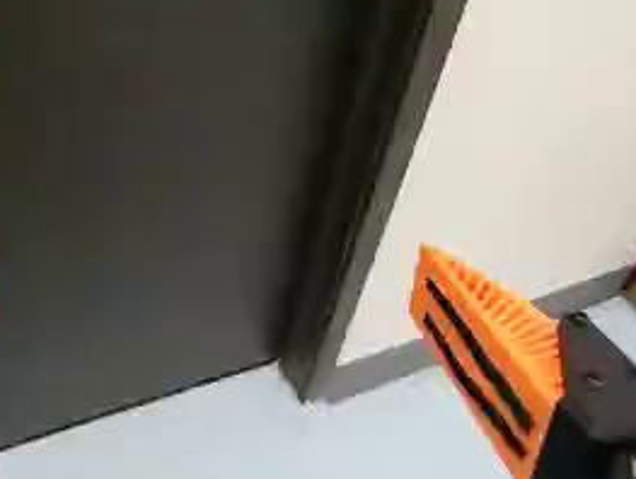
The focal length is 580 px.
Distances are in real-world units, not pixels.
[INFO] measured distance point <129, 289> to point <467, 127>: 45.8cm
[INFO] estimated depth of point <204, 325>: 89.4cm
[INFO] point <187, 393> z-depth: 100.9cm
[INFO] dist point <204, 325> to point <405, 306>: 31.1cm
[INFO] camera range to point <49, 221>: 59.4cm
